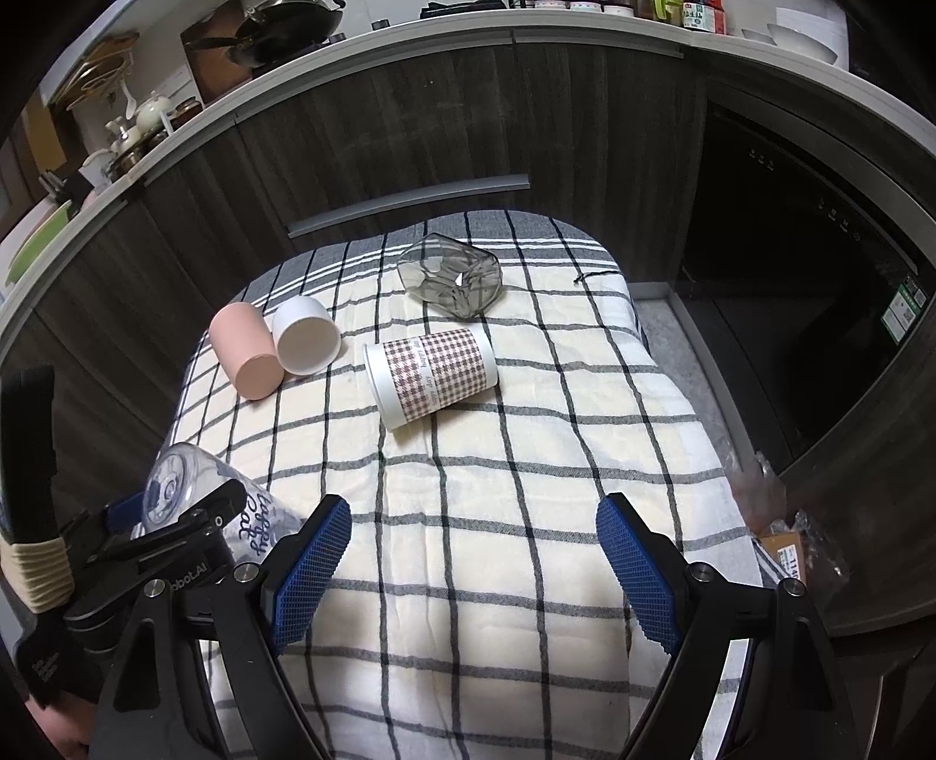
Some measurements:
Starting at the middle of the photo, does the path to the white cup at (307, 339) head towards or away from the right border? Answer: away from
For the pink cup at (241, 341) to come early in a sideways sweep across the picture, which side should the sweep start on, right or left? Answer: left
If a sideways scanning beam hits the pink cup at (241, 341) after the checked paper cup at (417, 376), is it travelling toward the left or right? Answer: left
